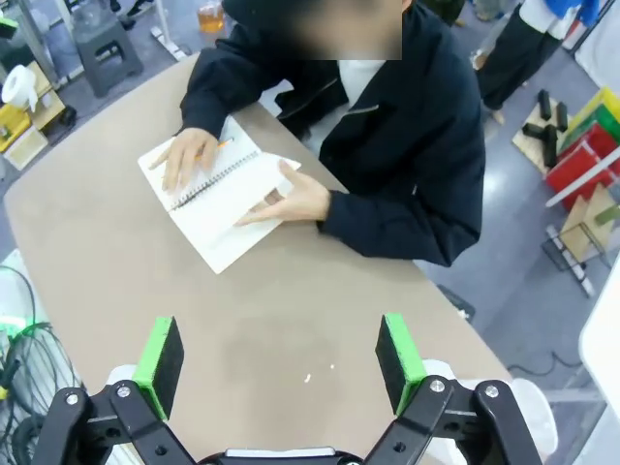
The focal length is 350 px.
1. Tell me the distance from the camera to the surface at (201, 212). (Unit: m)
The camera is 0.606 m from the surface at (201, 212).
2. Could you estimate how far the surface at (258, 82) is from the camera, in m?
Its depth is about 0.662 m.
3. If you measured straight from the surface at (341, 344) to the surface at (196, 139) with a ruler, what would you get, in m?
About 0.422 m apart.
